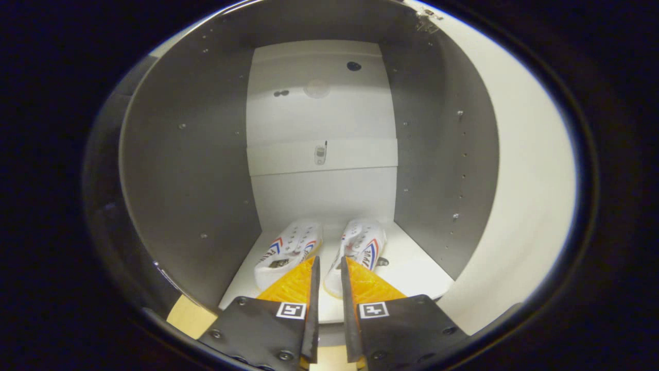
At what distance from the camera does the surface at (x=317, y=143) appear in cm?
The camera sees the surface at (x=317, y=143) at a depth of 34.7 cm.
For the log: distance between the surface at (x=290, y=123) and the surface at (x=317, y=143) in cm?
Measured in 3D, the distance from the surface at (x=290, y=123) to the surface at (x=317, y=143) is 7.9 cm.
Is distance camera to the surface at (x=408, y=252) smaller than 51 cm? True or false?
True
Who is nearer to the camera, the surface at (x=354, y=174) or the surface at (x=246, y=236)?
When the surface at (x=354, y=174) and the surface at (x=246, y=236) are compared by distance to the camera, the closer is the surface at (x=246, y=236).
